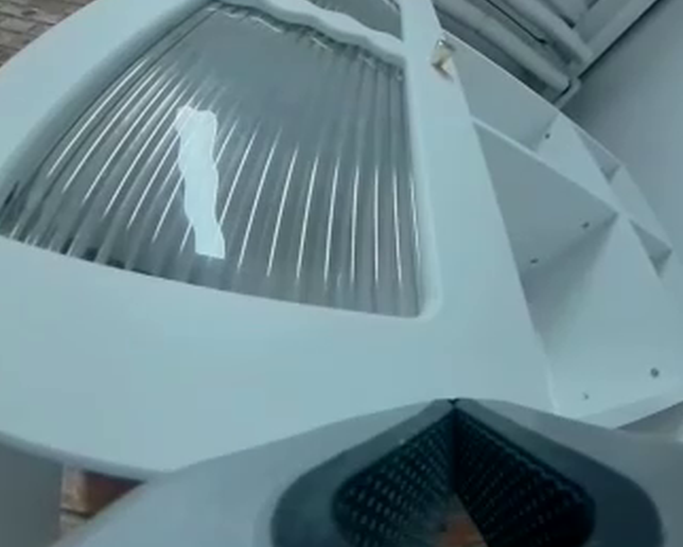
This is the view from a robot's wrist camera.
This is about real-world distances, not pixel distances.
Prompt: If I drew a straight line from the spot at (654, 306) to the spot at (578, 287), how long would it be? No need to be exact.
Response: 14 centimetres.

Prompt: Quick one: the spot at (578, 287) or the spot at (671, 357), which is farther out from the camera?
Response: The spot at (578, 287).

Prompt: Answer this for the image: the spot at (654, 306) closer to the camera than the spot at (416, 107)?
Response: No.

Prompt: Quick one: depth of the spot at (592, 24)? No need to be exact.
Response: 91 centimetres.

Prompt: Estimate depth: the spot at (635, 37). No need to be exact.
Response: 80 centimetres.

